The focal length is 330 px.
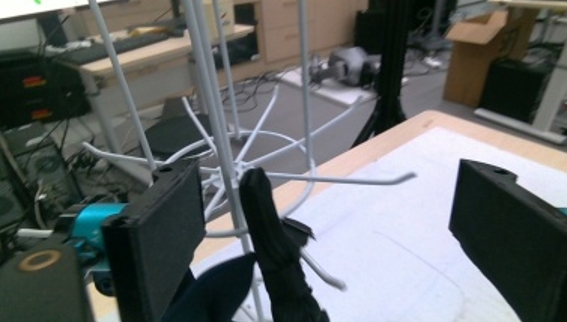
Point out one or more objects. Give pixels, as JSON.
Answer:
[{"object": "black cloth strap", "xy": [277, 258]}]

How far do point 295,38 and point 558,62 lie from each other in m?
1.981

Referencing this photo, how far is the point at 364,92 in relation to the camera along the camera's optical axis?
2382 mm

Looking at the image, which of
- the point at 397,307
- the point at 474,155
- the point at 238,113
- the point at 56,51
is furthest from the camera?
the point at 238,113

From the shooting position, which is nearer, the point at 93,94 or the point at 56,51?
the point at 56,51

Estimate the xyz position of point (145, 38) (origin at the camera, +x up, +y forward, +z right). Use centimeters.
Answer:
(52.9, 142.4, -59.6)

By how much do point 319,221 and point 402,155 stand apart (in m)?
0.225

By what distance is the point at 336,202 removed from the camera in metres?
0.482

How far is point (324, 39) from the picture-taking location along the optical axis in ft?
10.340

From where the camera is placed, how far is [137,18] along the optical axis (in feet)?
7.070

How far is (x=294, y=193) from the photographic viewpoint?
53.1cm

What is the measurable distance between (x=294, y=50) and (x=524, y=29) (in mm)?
1764

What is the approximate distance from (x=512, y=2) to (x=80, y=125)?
268.5 centimetres

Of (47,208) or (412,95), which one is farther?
(412,95)

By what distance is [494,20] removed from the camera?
6.654ft

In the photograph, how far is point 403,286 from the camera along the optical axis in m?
0.356

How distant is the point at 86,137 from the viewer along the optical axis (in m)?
2.109

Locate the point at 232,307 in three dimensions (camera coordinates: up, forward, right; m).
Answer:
(-0.070, 0.157, -0.024)
